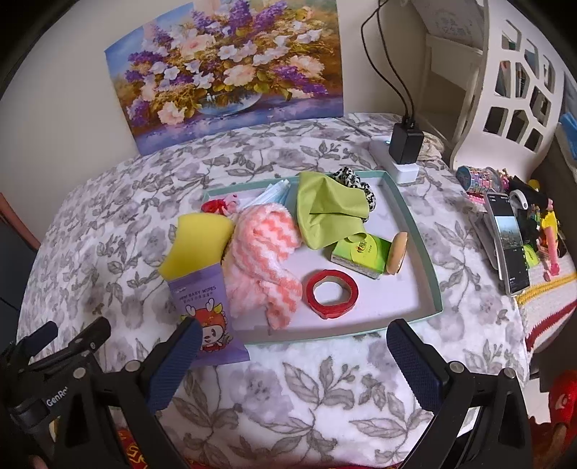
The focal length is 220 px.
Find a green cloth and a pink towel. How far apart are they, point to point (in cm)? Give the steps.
Green cloth: at (331, 209), depth ≈ 24.7 cm
Pink towel: at (267, 235), depth ≈ 23.8 cm
Offset across the image ≈ 7.8 cm
Depth offset = 24.7 − 23.8 = 0.9 cm
Distance = √(offset across the image² + depth offset²) = √(7.8² + 0.9²) = 7.9 cm
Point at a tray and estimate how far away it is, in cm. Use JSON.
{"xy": [387, 298], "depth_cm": 24.4}
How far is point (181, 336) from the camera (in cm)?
8.6
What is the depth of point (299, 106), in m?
0.46
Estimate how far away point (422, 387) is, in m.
0.07
